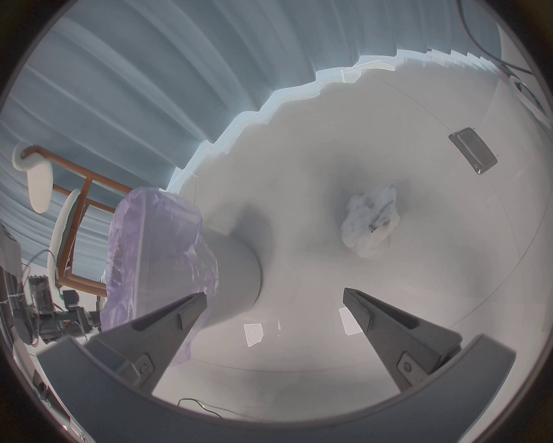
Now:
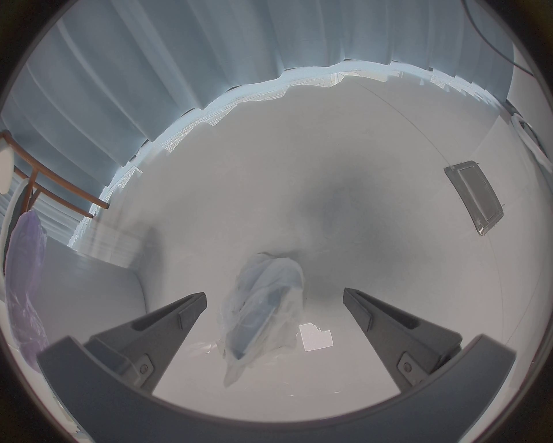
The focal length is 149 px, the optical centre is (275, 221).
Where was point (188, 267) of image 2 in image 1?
[299, 219]
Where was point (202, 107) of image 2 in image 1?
[257, 110]
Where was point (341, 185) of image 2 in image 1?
[389, 153]
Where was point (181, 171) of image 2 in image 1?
[260, 159]
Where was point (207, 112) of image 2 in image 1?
[259, 113]
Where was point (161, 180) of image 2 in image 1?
[240, 169]
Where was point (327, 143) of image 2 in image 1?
[372, 129]
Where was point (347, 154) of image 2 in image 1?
[387, 134]
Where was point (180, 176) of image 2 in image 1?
[262, 162]
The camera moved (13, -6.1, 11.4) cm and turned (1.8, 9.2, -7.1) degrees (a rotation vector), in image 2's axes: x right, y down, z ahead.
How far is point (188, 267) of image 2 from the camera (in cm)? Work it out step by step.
Match in image 1: (299, 219)
Lens distortion: too large to triangulate
Depth ~ 20.0 cm
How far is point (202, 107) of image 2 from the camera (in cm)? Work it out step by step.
Match in image 1: (257, 110)
Lens distortion: too large to triangulate
Depth ~ 36.4 cm
